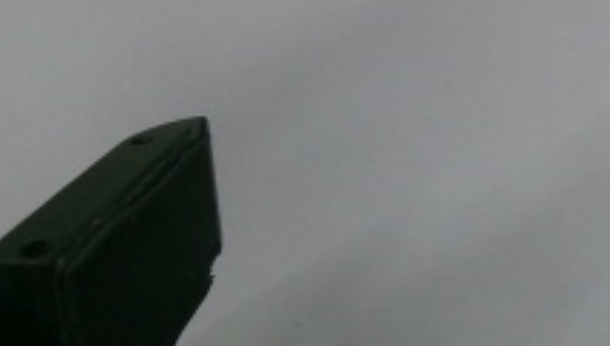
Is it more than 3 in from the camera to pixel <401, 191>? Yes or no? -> yes
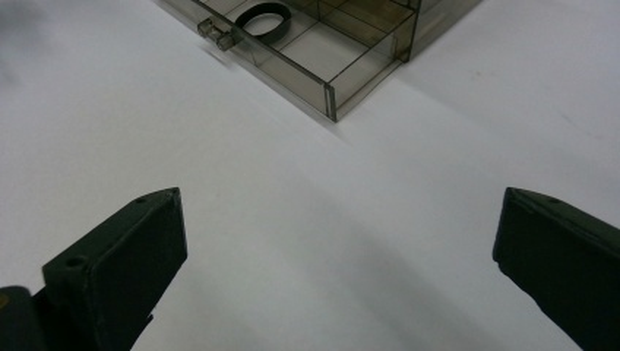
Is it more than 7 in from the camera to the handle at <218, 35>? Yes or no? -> yes
